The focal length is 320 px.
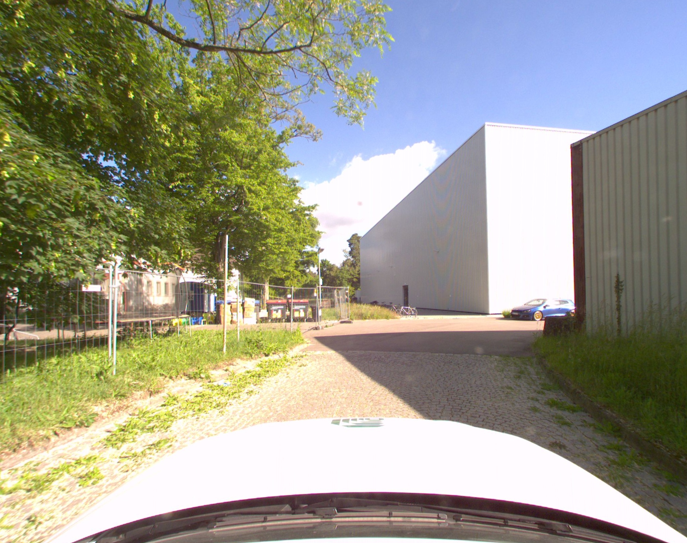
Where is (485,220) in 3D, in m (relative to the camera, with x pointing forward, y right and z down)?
(24.80, 10.91, -3.78)

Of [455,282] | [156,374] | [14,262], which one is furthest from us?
[455,282]

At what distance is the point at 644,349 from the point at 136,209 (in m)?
7.61

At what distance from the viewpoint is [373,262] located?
60678mm

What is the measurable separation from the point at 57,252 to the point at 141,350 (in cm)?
501

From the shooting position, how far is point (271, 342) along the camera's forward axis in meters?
8.96

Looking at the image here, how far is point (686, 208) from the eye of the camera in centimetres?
650

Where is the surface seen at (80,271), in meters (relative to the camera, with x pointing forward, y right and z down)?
(4.06, -3.19, 0.01)

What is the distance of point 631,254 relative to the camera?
7515mm

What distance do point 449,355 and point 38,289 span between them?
8562 mm

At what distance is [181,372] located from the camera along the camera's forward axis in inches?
235

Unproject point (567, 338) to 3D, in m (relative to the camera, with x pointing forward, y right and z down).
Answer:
(7.39, 5.30, 1.58)

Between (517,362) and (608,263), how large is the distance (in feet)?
12.1

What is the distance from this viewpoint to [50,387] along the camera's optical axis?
4.20m

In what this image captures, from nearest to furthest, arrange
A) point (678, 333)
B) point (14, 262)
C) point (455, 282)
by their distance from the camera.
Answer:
1. point (14, 262)
2. point (678, 333)
3. point (455, 282)

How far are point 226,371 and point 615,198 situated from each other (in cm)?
999

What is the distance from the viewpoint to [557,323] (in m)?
8.93

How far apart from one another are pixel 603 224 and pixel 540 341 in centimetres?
337

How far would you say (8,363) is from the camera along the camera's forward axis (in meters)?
6.90

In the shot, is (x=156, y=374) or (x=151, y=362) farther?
(x=151, y=362)

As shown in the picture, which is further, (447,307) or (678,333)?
(447,307)

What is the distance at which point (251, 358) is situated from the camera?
7.88 metres

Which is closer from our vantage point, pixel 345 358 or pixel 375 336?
pixel 345 358
